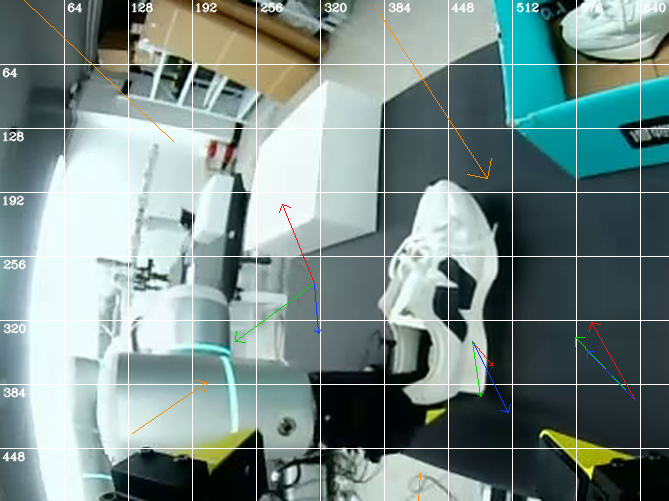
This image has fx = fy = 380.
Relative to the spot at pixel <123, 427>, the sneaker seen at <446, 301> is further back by 181 mm.
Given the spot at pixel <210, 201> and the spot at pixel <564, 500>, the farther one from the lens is the spot at pixel <210, 201>.
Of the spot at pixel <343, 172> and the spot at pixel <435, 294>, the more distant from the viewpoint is the spot at pixel <343, 172>.
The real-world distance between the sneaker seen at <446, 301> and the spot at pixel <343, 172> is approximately 381 mm.
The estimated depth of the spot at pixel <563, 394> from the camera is 364 mm.
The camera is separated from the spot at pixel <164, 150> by 4745 mm.
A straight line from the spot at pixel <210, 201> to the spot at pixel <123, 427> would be 1745 mm long.
